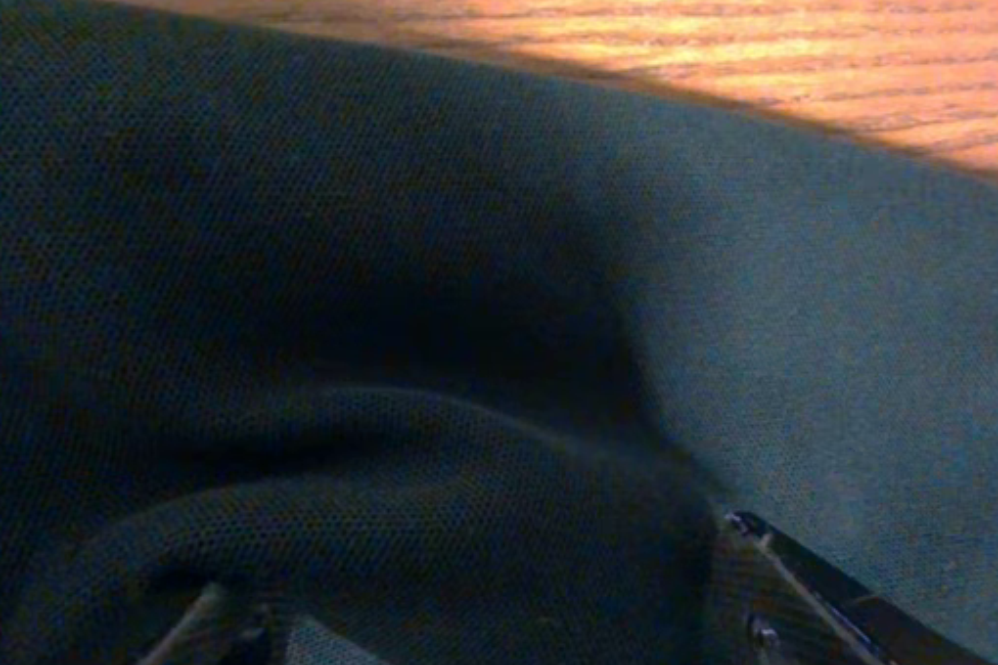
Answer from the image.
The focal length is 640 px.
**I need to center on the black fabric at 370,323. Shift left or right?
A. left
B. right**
A

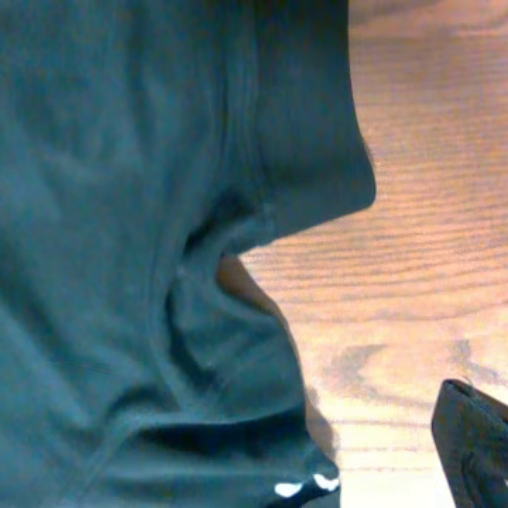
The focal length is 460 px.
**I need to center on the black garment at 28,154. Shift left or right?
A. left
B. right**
A

